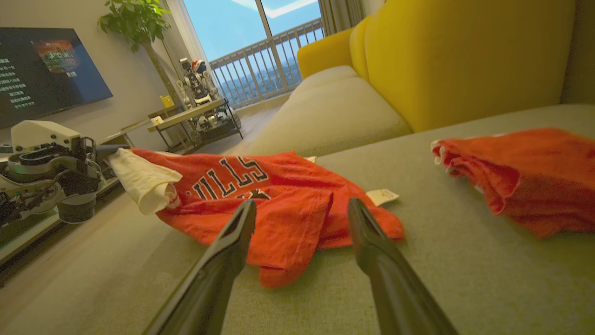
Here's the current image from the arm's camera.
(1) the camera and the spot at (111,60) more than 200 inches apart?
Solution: no
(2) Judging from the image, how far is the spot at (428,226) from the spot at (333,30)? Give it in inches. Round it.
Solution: 146 inches
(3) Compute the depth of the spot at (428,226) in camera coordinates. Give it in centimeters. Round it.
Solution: 23 centimeters
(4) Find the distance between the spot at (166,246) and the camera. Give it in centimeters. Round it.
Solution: 36 centimeters
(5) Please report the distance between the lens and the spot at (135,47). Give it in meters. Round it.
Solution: 2.94 meters
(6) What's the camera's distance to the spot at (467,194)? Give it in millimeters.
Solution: 247 millimeters
